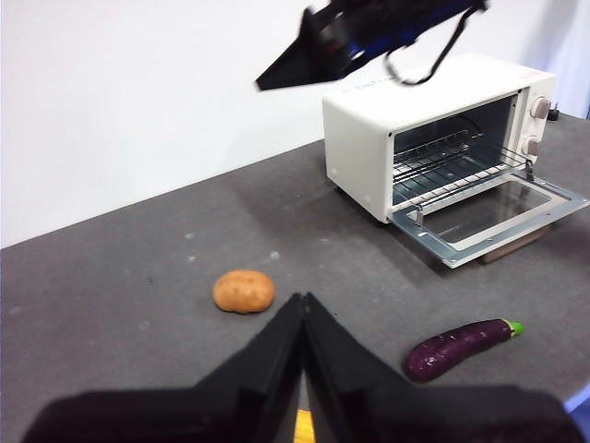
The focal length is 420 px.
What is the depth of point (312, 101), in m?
1.02
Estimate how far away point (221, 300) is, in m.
0.61
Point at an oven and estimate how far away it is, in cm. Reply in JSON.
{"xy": [419, 98], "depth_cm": 69.4}
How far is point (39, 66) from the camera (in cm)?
72.2
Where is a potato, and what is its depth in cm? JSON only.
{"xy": [244, 292], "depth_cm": 59.8}
